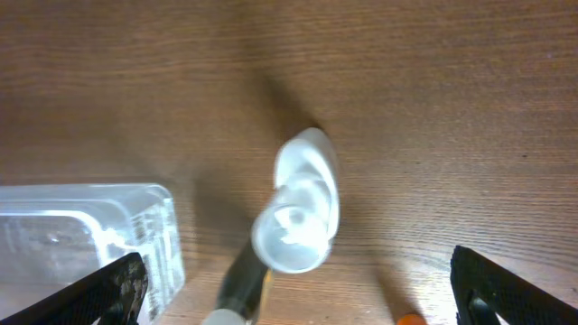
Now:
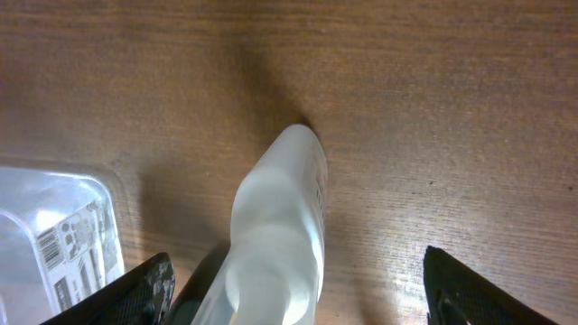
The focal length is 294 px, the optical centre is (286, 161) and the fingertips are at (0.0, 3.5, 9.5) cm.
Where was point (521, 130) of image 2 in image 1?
[477, 115]
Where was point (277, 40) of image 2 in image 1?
[291, 70]
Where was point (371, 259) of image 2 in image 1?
[380, 231]
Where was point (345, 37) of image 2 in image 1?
[340, 63]
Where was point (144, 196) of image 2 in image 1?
[197, 197]
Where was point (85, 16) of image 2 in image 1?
[156, 68]
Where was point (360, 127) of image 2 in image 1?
[358, 126]
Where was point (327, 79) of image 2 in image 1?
[330, 94]
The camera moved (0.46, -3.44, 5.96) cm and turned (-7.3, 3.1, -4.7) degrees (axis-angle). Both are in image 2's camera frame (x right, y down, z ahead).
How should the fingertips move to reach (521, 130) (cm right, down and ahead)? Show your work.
Match in image 1: (477, 115)
Lens distortion: small
Corrected for the turn = (477, 115) rotated by (7.3, -3.1, 4.7) degrees = (464, 93)
Disparity in x = 464 − 521 = -57 px
Pixels from centre = 464 − 286 = 178 px
Depth = (focal length × move right − pixels from centre × move ahead) / disparity = (294 × 0.46 − 178 × 5.96) / (-57) = (135.24 − 1060.88) / (-57) = -925.64 / (-57) = 16.2 cm
Right of the camera ≈ 13.1 cm
Down from the camera ≈ -1.7 cm
From the fingertips = (right, down, depth) − fingertips = (13.1, -1.7, 16.2) − (0.0, 3.5, 9.5) = (13.1, -5.2, 6.7) cm
Would the fingertips close on that exact spot? no
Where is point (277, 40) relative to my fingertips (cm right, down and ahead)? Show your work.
Match in image 1: (291, 70)
Lens distortion: small
Corrected for the turn = (291, 70) rotated by (7.3, -3.1, 4.7) degrees = (284, 27)
Disparity in y = 27 − 40 = -13 px
Pixels from centre = 27 − 161 = -134 px
Depth = (focal length × move down − pixels from centre × move ahead) / disparity = (294 × (-3.44) − (-134) × 5.96) / (-13) = (-1011.36 − (-798.64)) / (-13) = -212.72 / (-13) = 16.4 cm
Right of the camera = (x − centre x) × depth / focal length = (277 − 286) × 16.4 / 294 = -0.5 cm
Down from the camera = (y − centre y) × depth / focal length = (40 − 161) × 16.4 / 294 = -6.7 cm
From the fingertips = (right, down, depth) − fingertips = (-0.5, -6.7, 16.4) − (0.0, 3.5, 9.5) = (-0.5, -10.2, 6.9) cm
Would the fingertips close on that exact spot? no
